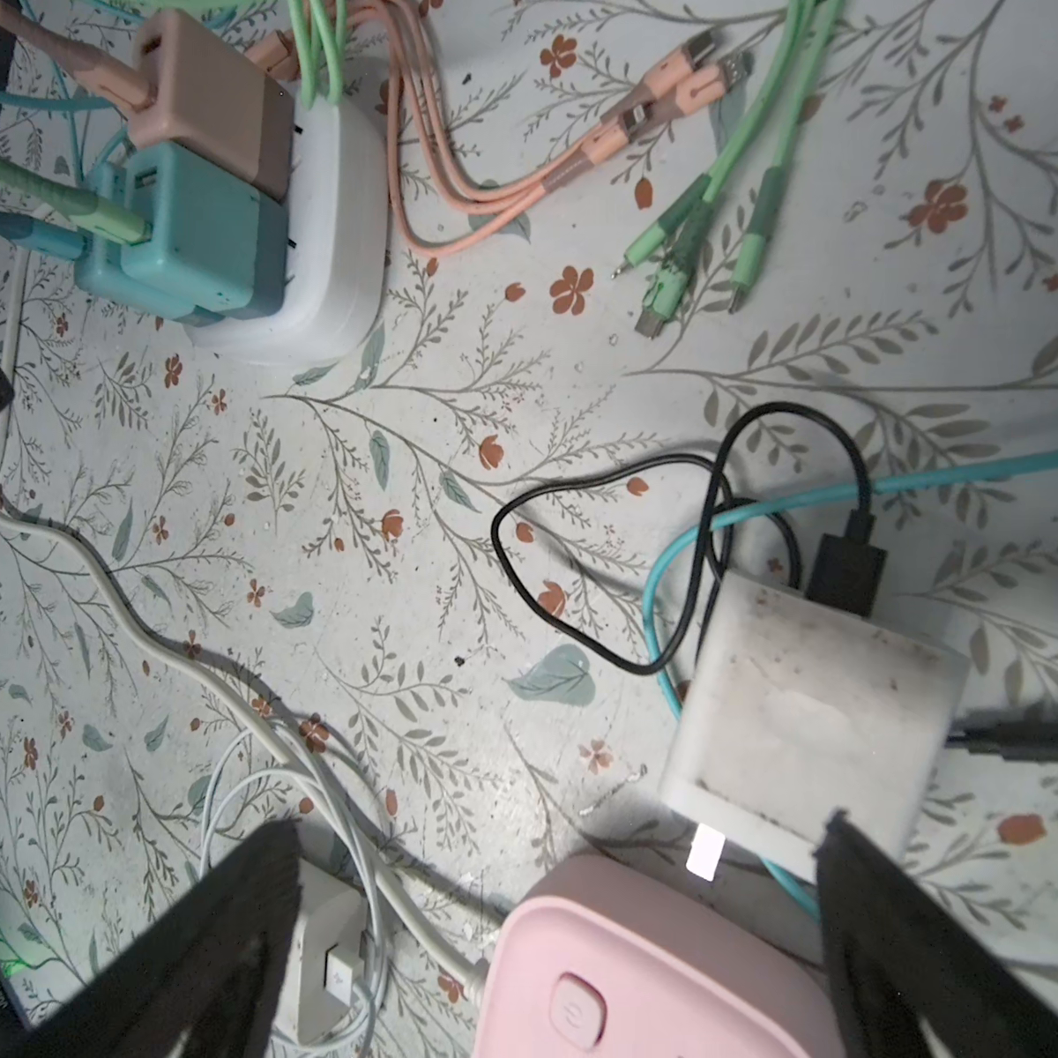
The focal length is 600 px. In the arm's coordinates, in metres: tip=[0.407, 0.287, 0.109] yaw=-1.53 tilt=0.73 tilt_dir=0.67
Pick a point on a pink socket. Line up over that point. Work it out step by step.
Pink socket: pixel (639, 962)
Where the gripper would land: (662, 756)
Error right in the image: about -0.010 m
Error up in the image: about -0.053 m
Image right, in the arm's axes = (cos(yaw), sin(yaw)) = (cos(-1.53), sin(-1.53)) = (0.041, -0.999)
Image up, in the arm's axes = (-sin(yaw), cos(yaw)) = (0.999, 0.041)
Move = error right * image right + error up * image up = -0.010 * (0.041, -0.999) + (-0.053) * (0.999, 0.041) = (-0.053, 0.008) m
Target = tip + move = (0.407, 0.287) + (-0.053, 0.008) = (0.354, 0.295) m
Distance to move = sqrt((-0.053)^2 + 0.008^2) = 0.054 m
Lined up before the move (within 0.02 m)? 0.054 >= 0.02, so no
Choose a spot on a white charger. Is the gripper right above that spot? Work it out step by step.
White charger: pixel (814, 724)
Where the gripper would land: (662, 756)
Error right in the image: about 0.034 m
Error up in the image: about 0.011 m
Image right, in the arm's axes = (cos(yaw), sin(yaw)) = (cos(-1.53), sin(-1.53)) = (0.041, -0.999)
Image up, in the arm's axes = (-sin(yaw), cos(yaw)) = (0.999, 0.041)
Move = error right * image right + error up * image up = 0.034 * (0.041, -0.999) + 0.011 * (0.999, 0.041) = (0.012, -0.034) m
Target = tip + move = (0.407, 0.287) + (0.012, -0.034) = (0.419, 0.253) m
Distance to move = sqrt(0.012^2 + (-0.034)^2) = 0.036 m
Lined up (within 0.02 m)? 0.036 >= 0.02, so no
